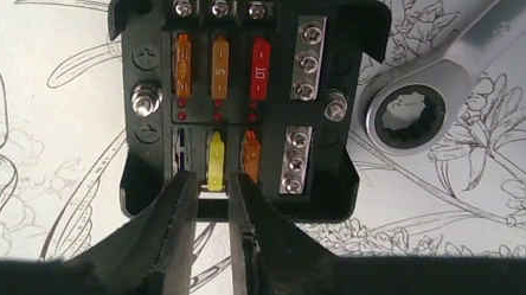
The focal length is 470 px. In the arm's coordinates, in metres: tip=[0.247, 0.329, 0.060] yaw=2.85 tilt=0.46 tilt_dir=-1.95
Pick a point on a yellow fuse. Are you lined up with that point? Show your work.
Yellow fuse: at (217, 149)
Where the gripper would land: (201, 149)
Error right in the image ≈ 0.006 m
Error up in the image ≈ 0.002 m
Image right, in the arm's axes = (cos(yaw), sin(yaw)) = (cos(2.85), sin(2.85)) = (-0.958, 0.287)
Image up, in the arm's axes = (-sin(yaw), cos(yaw)) = (-0.287, -0.958)
Move = error right × image right + error up × image up = 0.006 × (-0.958, 0.287) + 0.002 × (-0.287, -0.958) = (-0.006, 0.000) m
New position = tip + move = (0.247, 0.329) + (-0.006, 0.000) = (0.241, 0.329) m
Distance to move = √((-0.006)² + 0.000²) = 0.006 m
Lined up (within 0.02 m)? 0.006 < 0.02, so yes
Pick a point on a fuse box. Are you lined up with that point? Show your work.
Fuse box: at (241, 69)
Where the gripper would land: (201, 149)
Error right in the image ≈ 0.014 m
Error up in the image ≈ 0.030 m
Image right, in the arm's axes = (cos(yaw), sin(yaw)) = (cos(2.85), sin(2.85)) = (-0.958, 0.287)
Image up, in the arm's axes = (-sin(yaw), cos(yaw)) = (-0.287, -0.958)
Move = error right × image right + error up × image up = 0.014 × (-0.958, 0.287) + 0.030 × (-0.287, -0.958) = (-0.022, -0.025) m
New position = tip + move = (0.247, 0.329) + (-0.022, -0.025) = (0.225, 0.304) m
Distance to move = √((-0.022)² + (-0.025)²) = 0.033 m
Lined up (within 0.02 m)? 0.033 ≥ 0.02, so no
